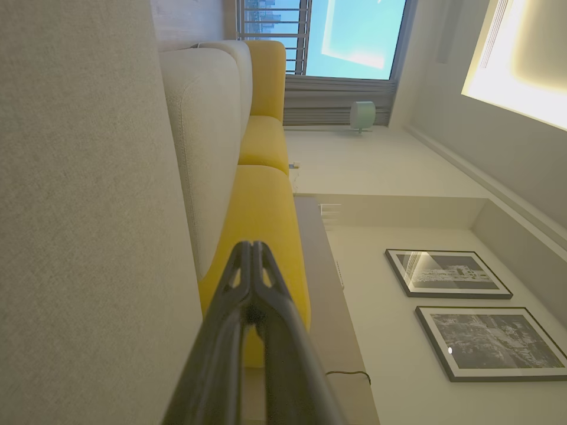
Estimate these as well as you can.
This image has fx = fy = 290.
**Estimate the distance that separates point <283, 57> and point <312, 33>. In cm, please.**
The real-world distance between point <283, 57> and point <312, 33> is approximately 117.9 centimeters.

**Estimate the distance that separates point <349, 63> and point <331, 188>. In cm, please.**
The real-world distance between point <349, 63> and point <331, 188> is approximately 230.1 centimeters.

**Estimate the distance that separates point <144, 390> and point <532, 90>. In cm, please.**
The real-world distance between point <144, 390> and point <532, 90> is approximately 323.8 centimeters.

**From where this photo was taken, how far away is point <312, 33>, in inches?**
Point <312, 33> sits 140.3 inches from the camera.

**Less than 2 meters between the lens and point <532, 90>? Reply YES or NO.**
NO

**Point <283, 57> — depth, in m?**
Point <283, 57> appears at a camera distance of 2.700 meters.

